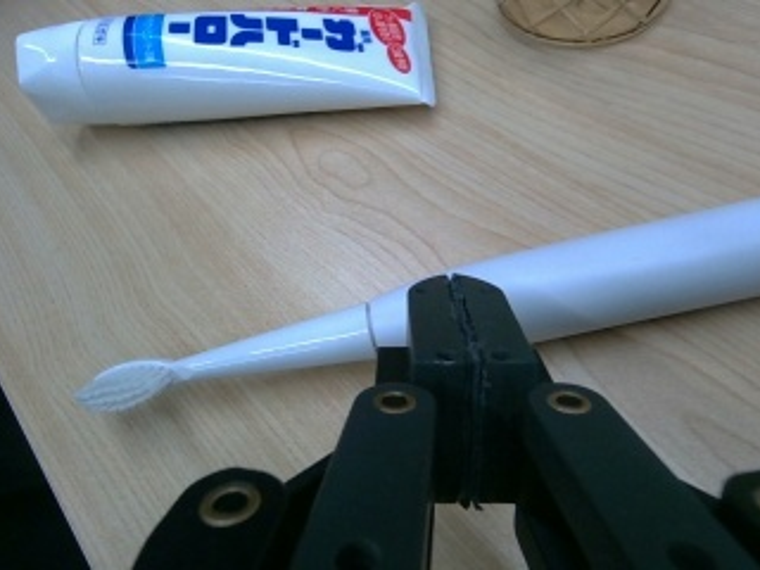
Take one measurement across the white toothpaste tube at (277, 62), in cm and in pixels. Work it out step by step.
True span ≈ 15.2 cm
Edge pixels: (20, 74), (428, 56)
Span in pixels = √((428 - 20)² + (74 - 56)²) = 408 px
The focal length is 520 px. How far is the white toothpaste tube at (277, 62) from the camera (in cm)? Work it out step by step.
Depth = focal length · true span / span in pixels = 520 · 15.2 / 408 = 19.4 cm
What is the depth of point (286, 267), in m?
0.169
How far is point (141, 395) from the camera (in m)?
0.145
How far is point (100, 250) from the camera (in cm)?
18.5
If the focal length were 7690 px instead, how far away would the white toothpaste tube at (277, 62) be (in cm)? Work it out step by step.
Depth = focal length · true span / span in pixels = 7690 · 15.2 / 408 = 286.5 cm
